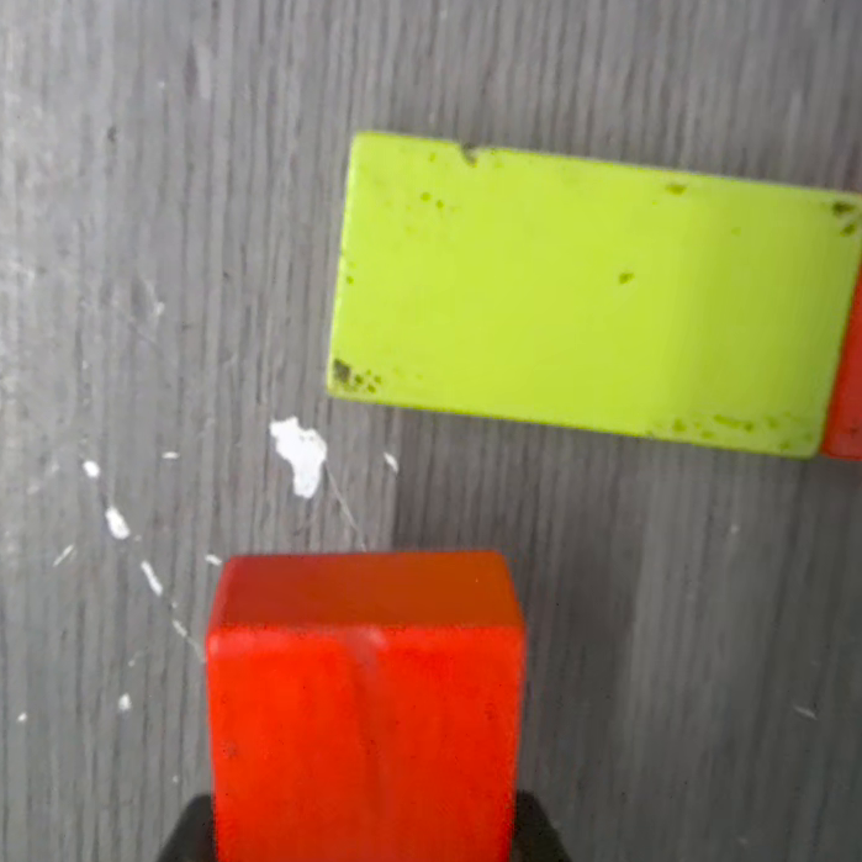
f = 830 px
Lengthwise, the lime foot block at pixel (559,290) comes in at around 2.4in.
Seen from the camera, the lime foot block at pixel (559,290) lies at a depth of 3.9in.
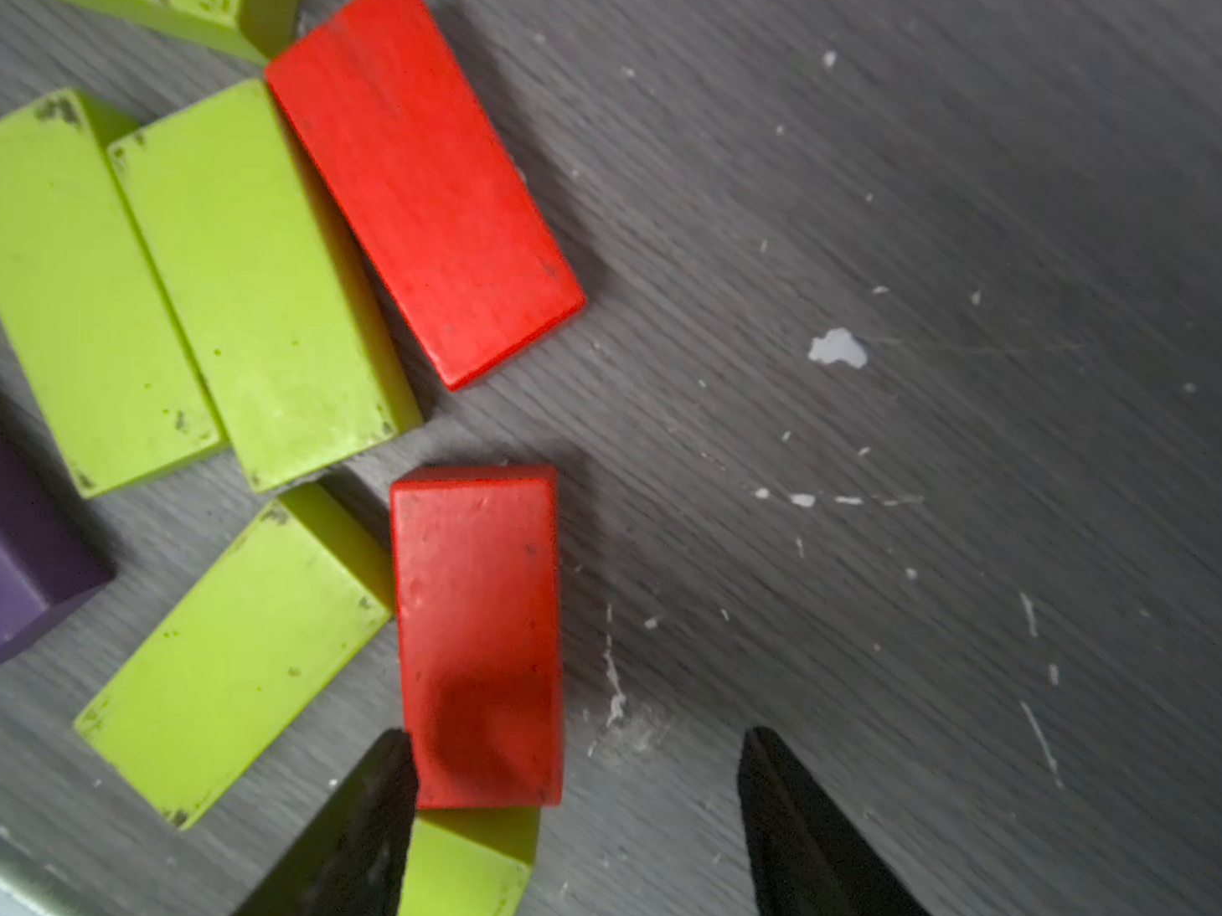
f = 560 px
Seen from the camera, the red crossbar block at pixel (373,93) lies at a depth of 3.6in.
